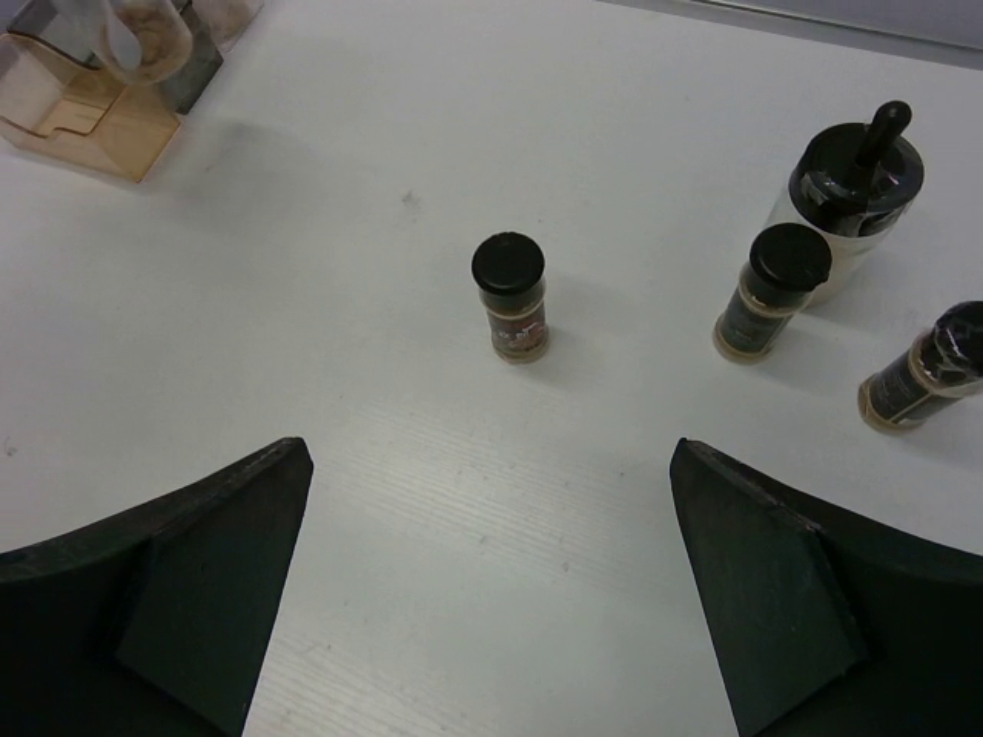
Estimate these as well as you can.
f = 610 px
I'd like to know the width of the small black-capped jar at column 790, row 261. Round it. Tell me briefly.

Close to 4 cm.

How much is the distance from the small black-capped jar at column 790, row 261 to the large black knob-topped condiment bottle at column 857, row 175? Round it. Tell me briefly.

Roughly 6 cm.

